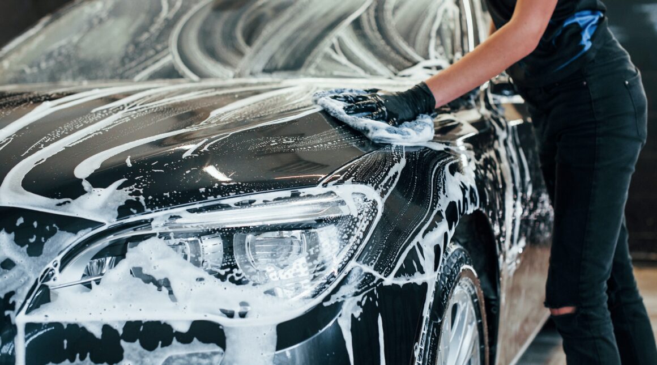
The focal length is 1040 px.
(1) I'd like the distance from the camera to the headlight lens seen at (246, 243). Give it in m. Format: JSON
Solution: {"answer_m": 1.81}
(2) I'd like the distance from the camera to the point at (582, 250). Give it in m. Format: JSON
Solution: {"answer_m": 2.39}
(3) I'd like the distance from the camera to the black rubber glove seen at (390, 105). Give it in m. Format: JSON
Solution: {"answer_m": 2.26}
(4) I'd like the distance from the camera to the washing sponge seen at (377, 127). Give it in m. Format: JSON
Solution: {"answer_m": 2.11}
(5) I'd like the distance from the camera to the point at (114, 204). Give it in m. Format: JSON
Solution: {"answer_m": 1.79}
(6) I'd like the distance from the camera to the point at (90, 302). Give it in m. Format: JSON
Solution: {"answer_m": 1.76}
(7) How far from the camera would you say the point at (401, 104) is? Give it in m. Format: JSON
Solution: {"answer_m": 2.26}
(8) The point at (582, 250) from the black rubber glove seen at (390, 105), distance? Give it in m. Format: JSON
Solution: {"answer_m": 0.57}
